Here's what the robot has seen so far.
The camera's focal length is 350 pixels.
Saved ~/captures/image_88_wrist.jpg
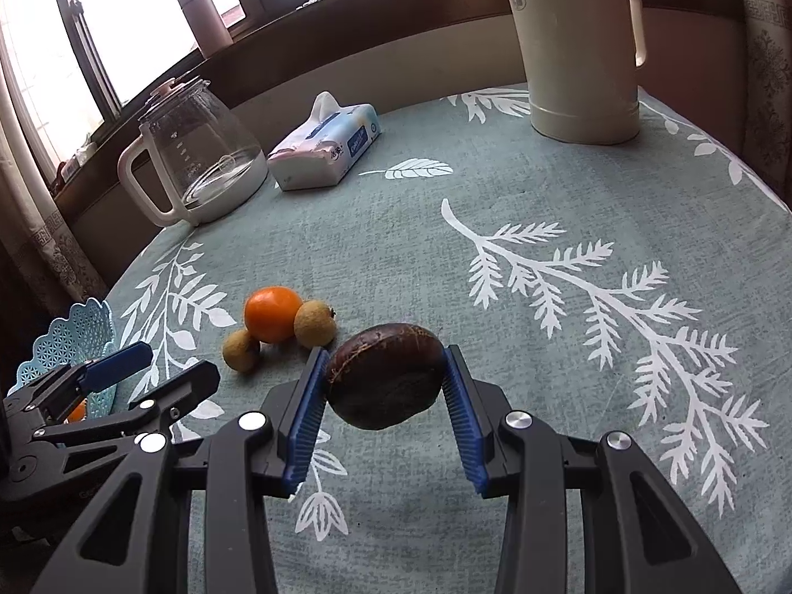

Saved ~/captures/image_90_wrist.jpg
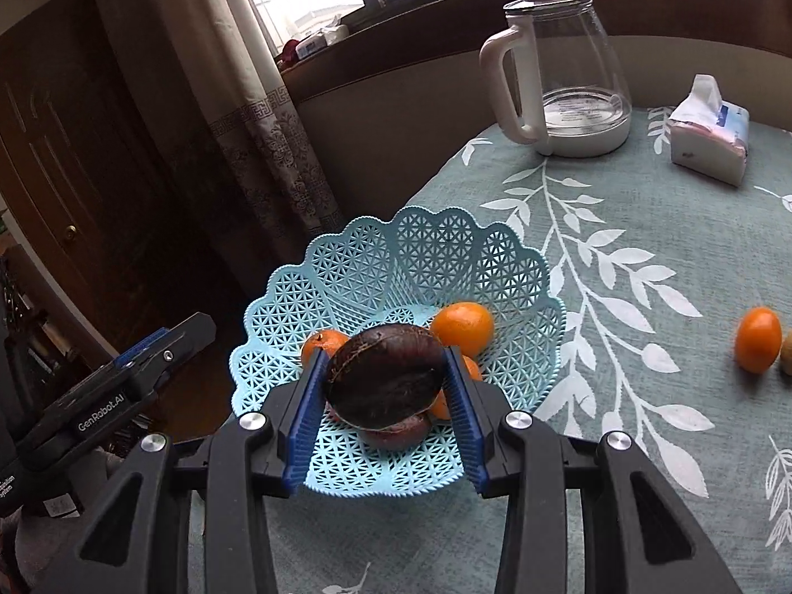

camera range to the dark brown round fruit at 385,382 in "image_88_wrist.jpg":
0.100 m
